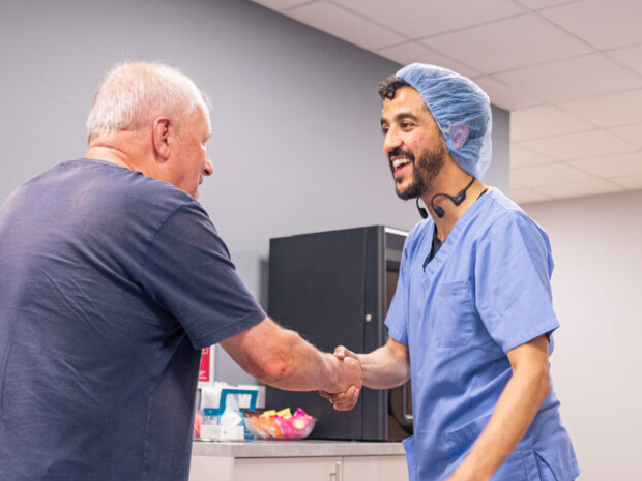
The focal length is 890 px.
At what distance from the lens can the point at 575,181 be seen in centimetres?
706

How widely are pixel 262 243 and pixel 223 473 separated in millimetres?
1306

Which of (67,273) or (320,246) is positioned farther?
(320,246)

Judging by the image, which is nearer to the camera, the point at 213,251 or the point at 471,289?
the point at 213,251

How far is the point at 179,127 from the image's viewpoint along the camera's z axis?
1.57 metres

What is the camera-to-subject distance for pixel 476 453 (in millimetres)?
1430

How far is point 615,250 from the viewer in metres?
7.32

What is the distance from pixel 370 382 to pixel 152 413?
732 mm

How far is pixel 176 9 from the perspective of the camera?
350cm

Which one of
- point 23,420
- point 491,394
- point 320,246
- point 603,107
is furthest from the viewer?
point 603,107

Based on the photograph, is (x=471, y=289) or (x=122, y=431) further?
(x=471, y=289)

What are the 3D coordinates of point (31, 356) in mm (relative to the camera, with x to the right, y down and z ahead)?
(-419, 168, 1284)

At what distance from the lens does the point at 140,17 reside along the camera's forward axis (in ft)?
11.0

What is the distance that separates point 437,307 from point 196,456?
1.34m

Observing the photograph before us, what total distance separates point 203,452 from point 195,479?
0.30 ft

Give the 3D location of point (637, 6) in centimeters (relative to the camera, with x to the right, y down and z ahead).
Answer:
(136, -101, 383)

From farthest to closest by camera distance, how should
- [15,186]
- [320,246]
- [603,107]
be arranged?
[603,107], [320,246], [15,186]

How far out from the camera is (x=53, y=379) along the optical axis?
4.17 ft

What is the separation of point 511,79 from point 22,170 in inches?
111

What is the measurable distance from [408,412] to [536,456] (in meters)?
1.85

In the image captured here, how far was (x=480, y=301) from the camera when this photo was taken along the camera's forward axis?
160cm

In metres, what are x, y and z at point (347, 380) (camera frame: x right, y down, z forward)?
(0.05, 0.29, 1.85)

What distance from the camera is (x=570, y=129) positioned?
226 inches
